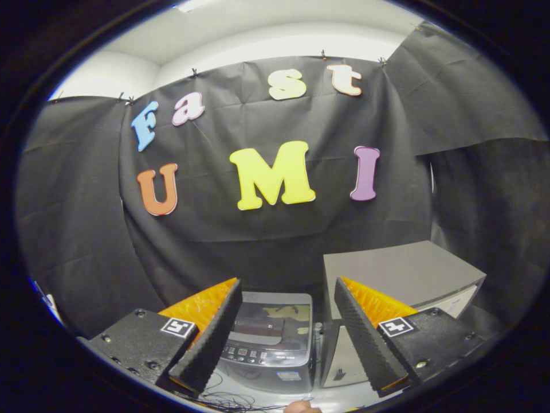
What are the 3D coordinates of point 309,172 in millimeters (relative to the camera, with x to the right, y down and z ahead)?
(69, -79, 361)

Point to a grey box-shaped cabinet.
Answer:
(400, 269)

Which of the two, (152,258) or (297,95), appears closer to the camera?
(297,95)

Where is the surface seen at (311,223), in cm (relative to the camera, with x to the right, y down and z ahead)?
(7.7, 4.2, 38.1)

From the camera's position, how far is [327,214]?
37.2 cm

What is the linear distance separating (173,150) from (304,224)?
38.7 centimetres

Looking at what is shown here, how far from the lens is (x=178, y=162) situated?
406 mm

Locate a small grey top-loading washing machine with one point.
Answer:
(272, 335)

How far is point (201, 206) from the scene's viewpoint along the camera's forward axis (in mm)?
418

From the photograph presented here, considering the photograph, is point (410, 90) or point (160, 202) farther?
point (160, 202)

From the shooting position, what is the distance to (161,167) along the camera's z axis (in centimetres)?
42.1

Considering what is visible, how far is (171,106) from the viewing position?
0.372 metres

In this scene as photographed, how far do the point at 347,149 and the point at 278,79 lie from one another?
0.820 ft

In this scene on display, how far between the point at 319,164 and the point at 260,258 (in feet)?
0.903

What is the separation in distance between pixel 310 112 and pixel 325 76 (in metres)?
0.125

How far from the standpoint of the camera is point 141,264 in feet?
1.698

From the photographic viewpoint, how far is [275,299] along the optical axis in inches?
16.97

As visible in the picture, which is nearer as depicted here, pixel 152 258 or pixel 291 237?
pixel 291 237

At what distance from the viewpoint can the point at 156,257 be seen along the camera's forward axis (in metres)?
0.488
